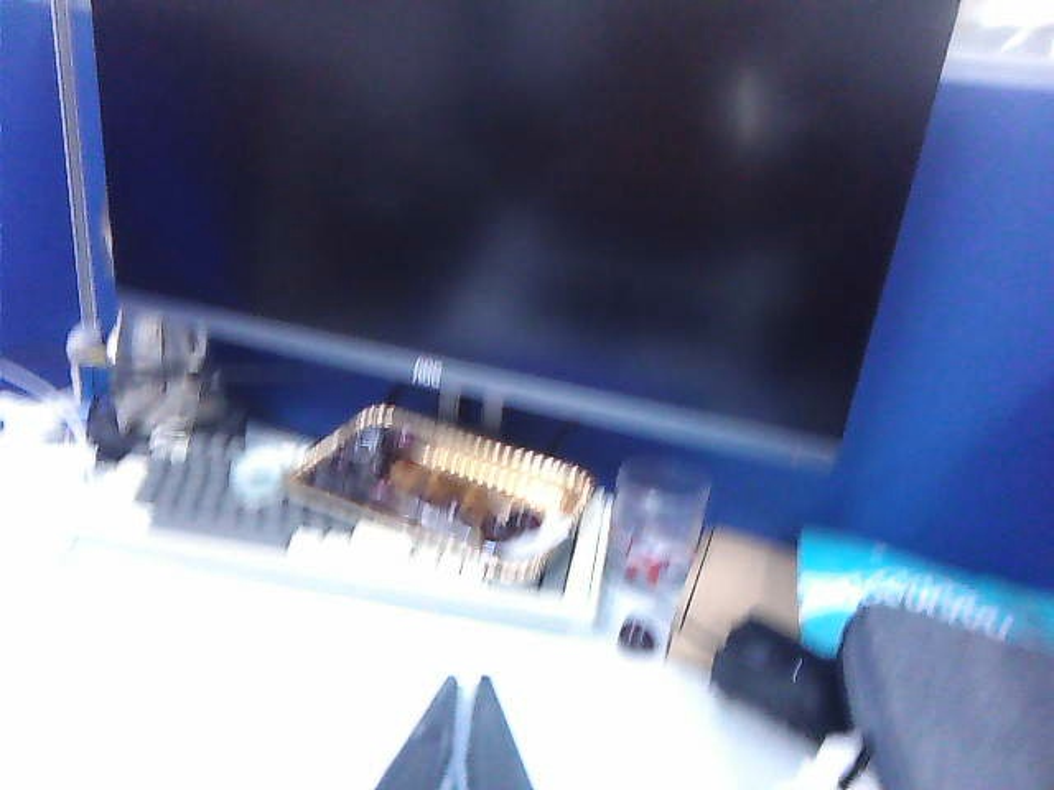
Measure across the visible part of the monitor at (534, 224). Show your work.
Physical size ≈ 60.8 cm
Opposite edges: (112, 224), (900, 224)
Apparent size = 900 - 112 = 788 px
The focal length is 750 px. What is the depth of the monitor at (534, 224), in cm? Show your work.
Depth = focal length · physical size / apparent size = 750 · 60.8 / 788 = 57.9 cm
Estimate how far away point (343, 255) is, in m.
0.58
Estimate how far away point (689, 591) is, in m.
0.61
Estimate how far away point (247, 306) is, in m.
0.63
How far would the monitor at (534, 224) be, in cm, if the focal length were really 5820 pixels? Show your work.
Depth = focal length · physical size / apparent size = 5820 · 60.8 / 788 = 449.1 cm
